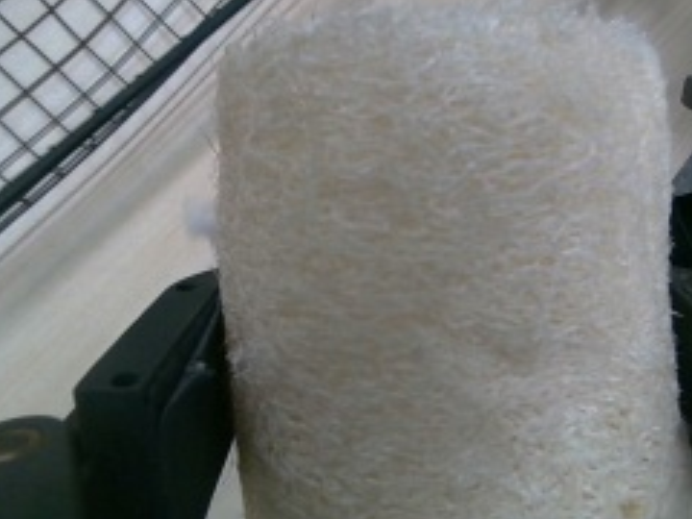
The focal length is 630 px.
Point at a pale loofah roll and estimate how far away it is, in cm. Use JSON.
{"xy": [442, 191], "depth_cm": 6.5}
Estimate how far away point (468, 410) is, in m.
0.068
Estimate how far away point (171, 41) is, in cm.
22.8
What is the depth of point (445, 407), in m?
0.068
